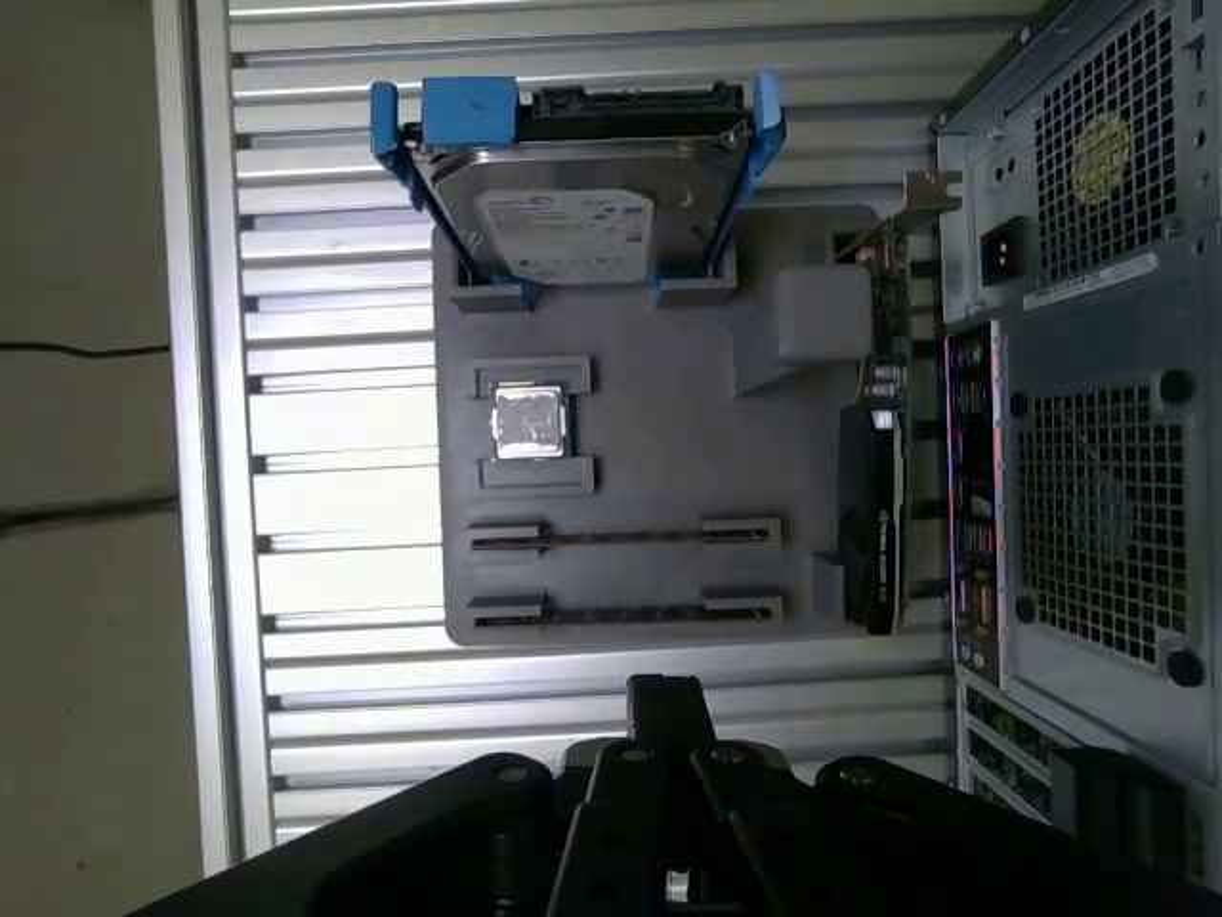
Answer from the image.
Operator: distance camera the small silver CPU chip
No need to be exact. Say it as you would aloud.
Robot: fourteen inches
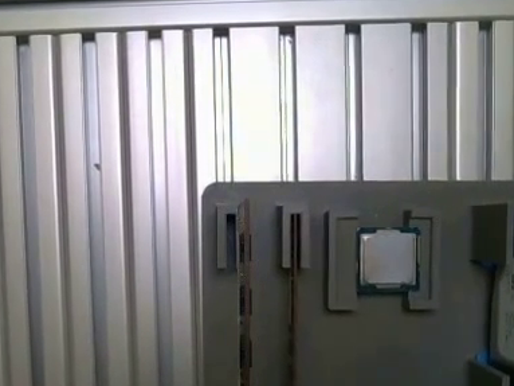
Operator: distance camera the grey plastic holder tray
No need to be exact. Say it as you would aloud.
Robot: thirteen inches
